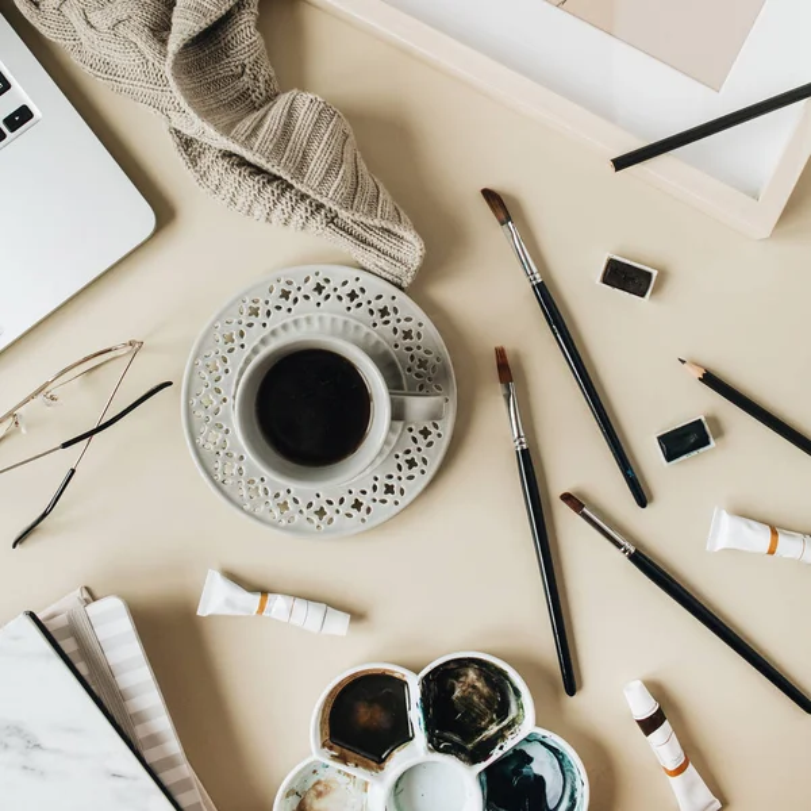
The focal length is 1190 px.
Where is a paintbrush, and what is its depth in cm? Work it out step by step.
Pixel: (537, 519)
Edges: (499, 346), (572, 695)
Size in pixels = sqrt((572 - 499)^2 + (695 - 346)^2) = 357 px
True size ≈ 18.8 cm
Depth = focal length * true size / size in pixels = 1190 * 18.8 / 357 = 62.7 cm
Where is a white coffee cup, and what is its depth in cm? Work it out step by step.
Pixel: (375, 430)
Edges: (234, 416), (445, 406)
Size in pixels = sqrt((445 - 234)^2 + (416 - 406)^2) = 211 px
True size ≈ 10.3 cm
Depth = focal length * true size / size in pixels = 1190 * 10.3 / 211 = 58.1 cm
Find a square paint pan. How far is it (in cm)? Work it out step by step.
Pixel: (627, 277)
Edges: (602, 269), (652, 285)
Size in pixels = sqrt((652 - 602)^2 + (285 - 269)^2) = 52 px
True size ≈ 2.7 cm
Depth = focal length * true size / size in pixels = 1190 * 2.7 / 52 = 61.8 cm
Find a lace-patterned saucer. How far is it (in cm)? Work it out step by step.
Pixel: (348, 322)
Edges: (269, 525), (364, 273)
Size in pixels = sqrt((364 - 269)^2 + (525 - 273)^2) = 269 px
True size ≈ 14.1 cm
Depth = focal length * true size / size in pixels = 1190 * 14.1 / 269 = 62.4 cm
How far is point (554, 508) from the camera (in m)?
0.637
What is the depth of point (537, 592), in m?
0.640
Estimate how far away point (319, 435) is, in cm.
60.8
